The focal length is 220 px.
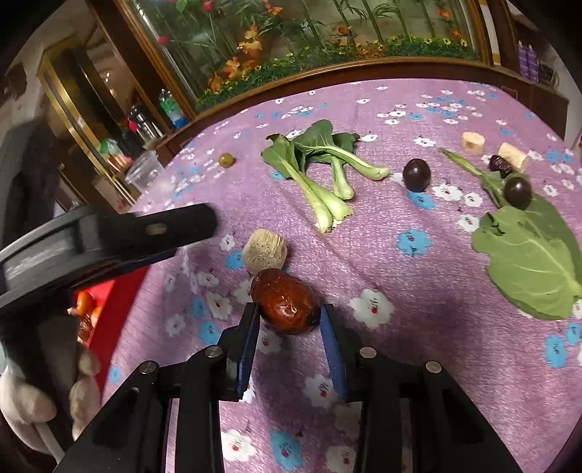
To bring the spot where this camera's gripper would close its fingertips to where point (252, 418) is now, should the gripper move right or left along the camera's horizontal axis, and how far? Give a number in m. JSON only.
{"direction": "left", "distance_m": 0.022}

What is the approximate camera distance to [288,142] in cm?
24.7

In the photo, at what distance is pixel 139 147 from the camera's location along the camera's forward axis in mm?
1293

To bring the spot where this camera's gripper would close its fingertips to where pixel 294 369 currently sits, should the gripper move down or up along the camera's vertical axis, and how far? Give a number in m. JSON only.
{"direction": "down", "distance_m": 0.031}

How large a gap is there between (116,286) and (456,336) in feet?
1.001

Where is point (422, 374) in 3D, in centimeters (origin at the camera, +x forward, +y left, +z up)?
(6.1, -4.9, -4.5)

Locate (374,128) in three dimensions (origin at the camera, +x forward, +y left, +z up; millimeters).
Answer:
(244, -114, 160)

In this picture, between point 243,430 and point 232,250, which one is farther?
point 232,250

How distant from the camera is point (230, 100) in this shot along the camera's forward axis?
3.440ft

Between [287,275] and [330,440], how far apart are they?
0.099m

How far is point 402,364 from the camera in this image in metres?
0.071

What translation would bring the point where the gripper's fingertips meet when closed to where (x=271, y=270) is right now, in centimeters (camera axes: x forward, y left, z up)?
(0.8, 1.1, 2.4)

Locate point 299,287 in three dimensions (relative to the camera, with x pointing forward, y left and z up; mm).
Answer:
(120, -7, -20)

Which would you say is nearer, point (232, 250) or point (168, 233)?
point (168, 233)

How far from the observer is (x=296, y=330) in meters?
0.111

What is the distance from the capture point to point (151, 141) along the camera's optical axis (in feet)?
4.274

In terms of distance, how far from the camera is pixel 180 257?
22.5 centimetres

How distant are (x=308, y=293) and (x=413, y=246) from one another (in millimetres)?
75

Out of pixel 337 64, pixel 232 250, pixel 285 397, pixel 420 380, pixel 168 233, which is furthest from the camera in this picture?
pixel 337 64

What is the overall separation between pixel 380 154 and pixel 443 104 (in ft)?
0.692

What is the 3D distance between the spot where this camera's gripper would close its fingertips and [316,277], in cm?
3.2

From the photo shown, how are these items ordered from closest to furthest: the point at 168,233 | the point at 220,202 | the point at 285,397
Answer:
the point at 168,233
the point at 285,397
the point at 220,202

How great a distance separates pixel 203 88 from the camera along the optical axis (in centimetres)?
106.4

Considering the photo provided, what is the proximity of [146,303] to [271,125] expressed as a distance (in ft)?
1.180

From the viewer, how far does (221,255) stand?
0.652 feet

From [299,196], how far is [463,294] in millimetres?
162

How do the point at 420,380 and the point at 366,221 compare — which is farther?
the point at 366,221
